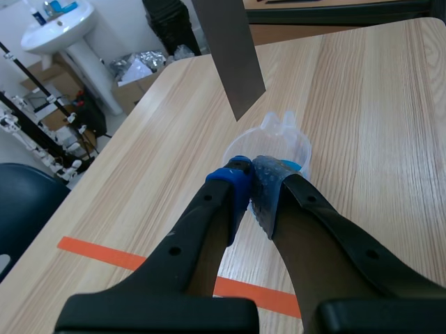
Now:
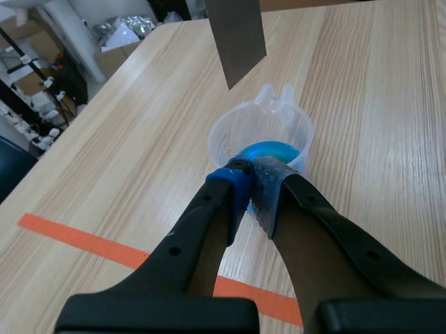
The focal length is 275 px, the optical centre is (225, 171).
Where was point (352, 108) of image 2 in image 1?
[350, 126]
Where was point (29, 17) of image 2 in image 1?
[53, 60]
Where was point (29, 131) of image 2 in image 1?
[54, 163]
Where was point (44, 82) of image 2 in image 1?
[67, 118]
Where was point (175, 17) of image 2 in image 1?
[184, 49]
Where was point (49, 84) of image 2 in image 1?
[72, 119]
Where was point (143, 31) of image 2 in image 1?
[155, 65]
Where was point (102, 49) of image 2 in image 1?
[119, 83]
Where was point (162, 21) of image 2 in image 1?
[173, 54]
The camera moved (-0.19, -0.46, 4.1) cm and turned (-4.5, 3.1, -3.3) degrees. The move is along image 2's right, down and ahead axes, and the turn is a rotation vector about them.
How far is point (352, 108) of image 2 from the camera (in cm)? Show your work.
Same point in image 1: (350, 126)
Lens distortion: small
Corrected for the turn = (350, 126) rotated by (4.5, -3.1, 3.3) degrees = (337, 112)
Parallax in x = 337 − 352 = -15 px
Pixels from centre = 337 − 225 = 112 px
Depth = (focal length × move right − pixels from centre × move ahead) / parallax = (275 × (-0.19) − 112 × 4.1) / (-15) = (-52.25 − 459.2) / (-15) = -511.45 / (-15) = 34.1 cm
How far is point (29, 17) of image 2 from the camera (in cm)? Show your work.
Same point in image 1: (53, 60)
Lens distortion: small
Corrected for the turn = (53, 60) rotated by (4.5, -3.1, 3.3) degrees = (32, 18)
Parallax in x = 32 − 29 = 3 px, too small to triangulate
Depth by eye ≈ 194.2 cm
